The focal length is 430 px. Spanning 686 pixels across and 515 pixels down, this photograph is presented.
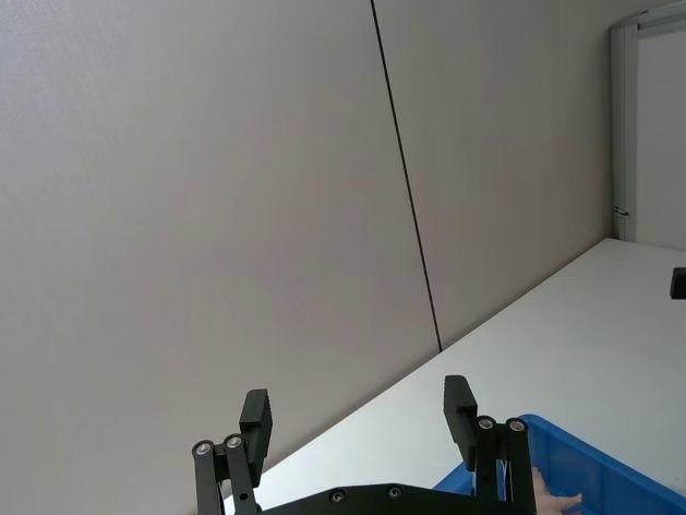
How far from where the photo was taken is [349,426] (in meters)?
0.514

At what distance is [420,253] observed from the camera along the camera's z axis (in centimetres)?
55.8

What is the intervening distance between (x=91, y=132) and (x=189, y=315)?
177mm

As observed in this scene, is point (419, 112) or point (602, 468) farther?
point (419, 112)

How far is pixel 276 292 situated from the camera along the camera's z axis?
45.2 cm

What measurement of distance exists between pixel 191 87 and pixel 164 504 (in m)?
0.399

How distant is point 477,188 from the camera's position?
588 mm

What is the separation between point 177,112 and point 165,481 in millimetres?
351

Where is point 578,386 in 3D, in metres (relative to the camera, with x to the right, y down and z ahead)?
(0.271, 0.148, 0.491)

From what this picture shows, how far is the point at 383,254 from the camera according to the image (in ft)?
1.711

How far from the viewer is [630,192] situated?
0.715m

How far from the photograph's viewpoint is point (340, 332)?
0.508 m

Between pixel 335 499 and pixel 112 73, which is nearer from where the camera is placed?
pixel 335 499

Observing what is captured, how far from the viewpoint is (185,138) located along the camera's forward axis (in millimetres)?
374

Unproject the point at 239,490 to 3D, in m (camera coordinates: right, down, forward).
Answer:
(-0.034, 0.076, 0.140)

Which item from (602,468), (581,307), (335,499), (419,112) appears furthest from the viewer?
(581,307)

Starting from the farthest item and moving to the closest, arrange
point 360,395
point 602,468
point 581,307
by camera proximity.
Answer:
point 581,307 → point 360,395 → point 602,468

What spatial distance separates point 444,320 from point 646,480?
0.318m

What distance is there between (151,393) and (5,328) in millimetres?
129

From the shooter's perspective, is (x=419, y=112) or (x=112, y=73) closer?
(x=112, y=73)

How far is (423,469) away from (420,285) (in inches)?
8.72

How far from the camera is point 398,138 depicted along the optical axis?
0.505 metres

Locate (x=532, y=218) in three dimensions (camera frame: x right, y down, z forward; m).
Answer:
(0.296, -0.060, 0.668)
